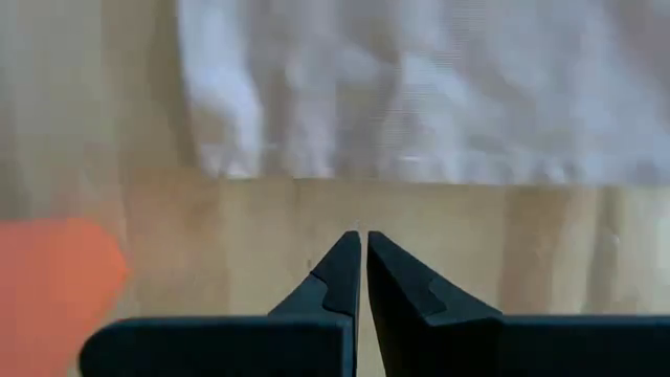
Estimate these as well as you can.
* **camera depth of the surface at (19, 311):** 16.2 cm
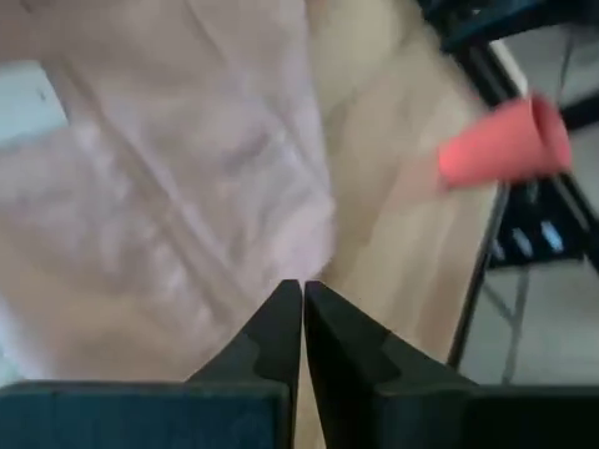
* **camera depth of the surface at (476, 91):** 58.4 cm
